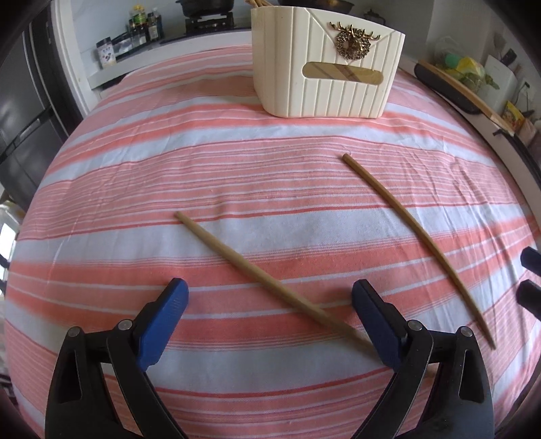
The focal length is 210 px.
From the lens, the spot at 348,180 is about 15 centimeters away.
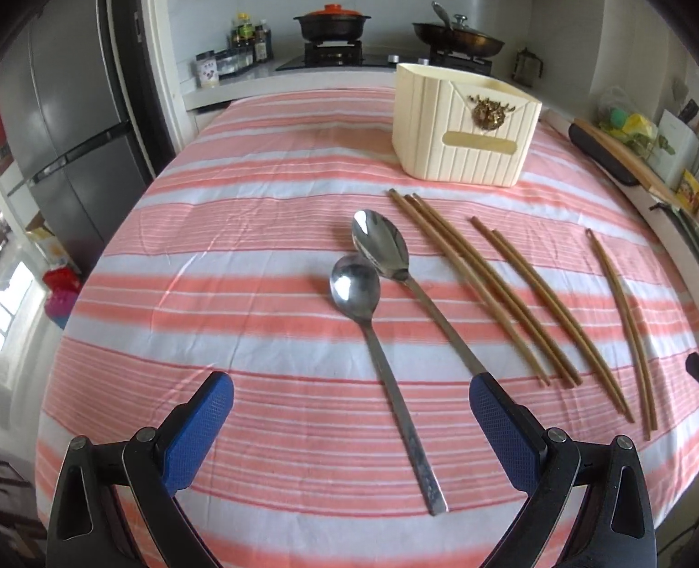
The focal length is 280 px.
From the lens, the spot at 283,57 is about 88 centimeters away.
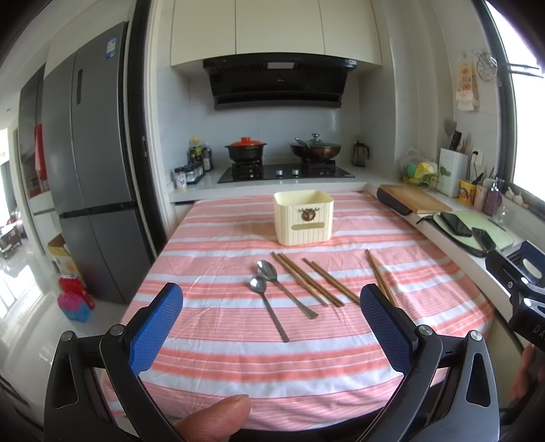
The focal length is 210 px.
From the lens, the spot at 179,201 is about 100 centimeters away.
